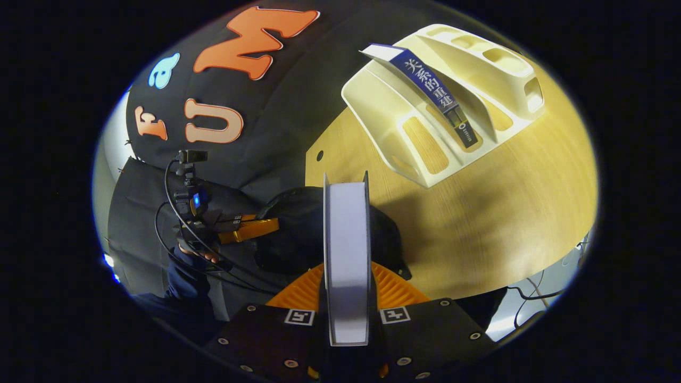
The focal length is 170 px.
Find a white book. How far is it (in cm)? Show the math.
Location: (346, 196)
Opposite edges: (324, 260), (370, 259)
Apparent size = √((370 − 324)² + (260 − 259)²) = 46 px
Actual size ≈ 3.3 cm
Distance = focal length × actual size / apparent size = 170 × 3.3 / 46 = 12.2 cm
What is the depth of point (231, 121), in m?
0.52
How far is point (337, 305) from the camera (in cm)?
10.1
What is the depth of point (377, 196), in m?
0.41
